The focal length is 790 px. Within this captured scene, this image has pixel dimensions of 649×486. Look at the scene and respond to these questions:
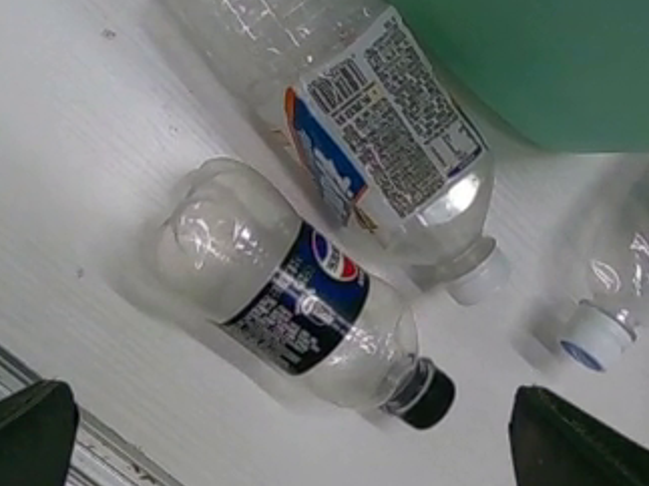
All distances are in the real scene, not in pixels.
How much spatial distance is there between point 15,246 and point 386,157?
16.4cm

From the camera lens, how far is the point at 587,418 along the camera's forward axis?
0.123 metres

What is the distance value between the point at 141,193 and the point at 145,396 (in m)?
0.092

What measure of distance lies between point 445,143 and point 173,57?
4.99 inches

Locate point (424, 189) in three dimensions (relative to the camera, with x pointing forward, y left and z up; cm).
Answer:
(32.4, -4.1, 2.1)

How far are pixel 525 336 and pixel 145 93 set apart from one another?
0.736 feet

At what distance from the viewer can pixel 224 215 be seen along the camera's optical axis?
0.309 meters

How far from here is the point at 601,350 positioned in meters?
0.386

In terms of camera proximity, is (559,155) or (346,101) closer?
(346,101)

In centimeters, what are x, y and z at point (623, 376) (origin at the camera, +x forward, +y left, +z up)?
(42.9, -16.5, -7.4)

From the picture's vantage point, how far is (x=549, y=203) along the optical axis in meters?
0.412

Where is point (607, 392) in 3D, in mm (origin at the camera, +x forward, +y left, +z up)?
(427, -155, -82)

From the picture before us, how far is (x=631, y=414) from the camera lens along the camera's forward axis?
433mm

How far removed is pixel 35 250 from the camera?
34.2cm

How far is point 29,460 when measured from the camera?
127 mm

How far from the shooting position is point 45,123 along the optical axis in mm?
342

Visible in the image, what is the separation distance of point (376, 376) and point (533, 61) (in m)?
0.144

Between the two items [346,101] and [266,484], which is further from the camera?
[266,484]

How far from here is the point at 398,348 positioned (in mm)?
344

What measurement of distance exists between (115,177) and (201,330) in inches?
3.10

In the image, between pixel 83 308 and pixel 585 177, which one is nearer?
pixel 83 308
